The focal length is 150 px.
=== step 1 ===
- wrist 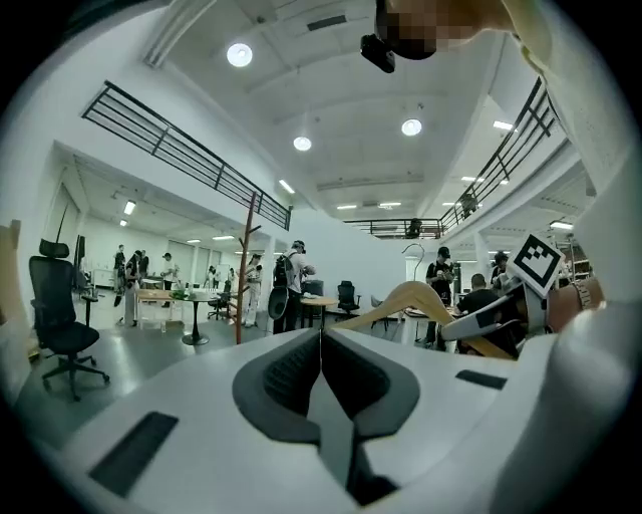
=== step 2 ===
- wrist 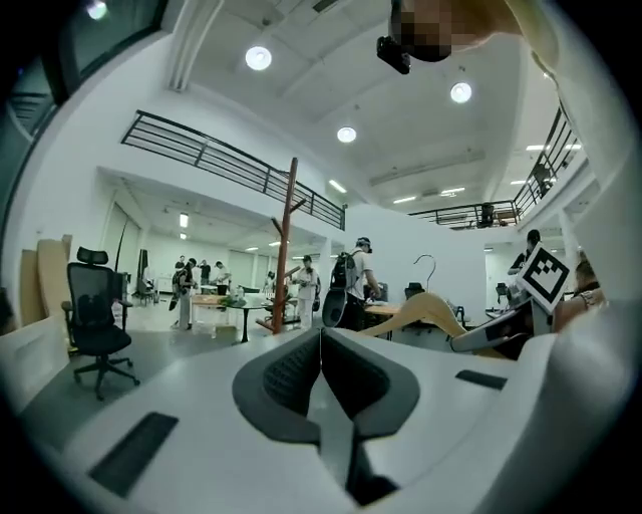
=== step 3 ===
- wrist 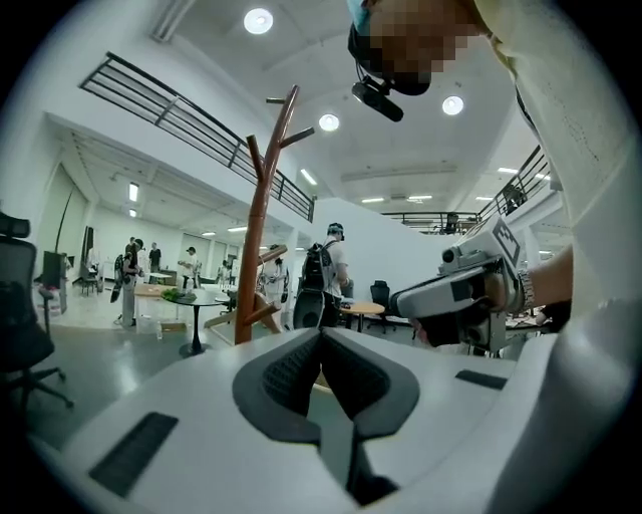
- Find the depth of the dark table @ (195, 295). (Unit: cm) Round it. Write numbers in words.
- One hundred forty-two centimetres
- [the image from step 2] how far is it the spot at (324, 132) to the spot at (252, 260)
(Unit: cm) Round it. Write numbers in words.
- Six hundred seventy-eight centimetres
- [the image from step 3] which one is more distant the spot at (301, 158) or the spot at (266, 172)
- The spot at (301, 158)
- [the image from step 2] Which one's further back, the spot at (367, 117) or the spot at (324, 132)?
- The spot at (324, 132)
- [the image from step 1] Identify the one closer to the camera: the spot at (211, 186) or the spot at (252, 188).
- The spot at (211, 186)
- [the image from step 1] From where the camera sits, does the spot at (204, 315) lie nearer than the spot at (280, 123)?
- Yes
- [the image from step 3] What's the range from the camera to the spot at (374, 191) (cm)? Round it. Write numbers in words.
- Seven hundred eighty-three centimetres
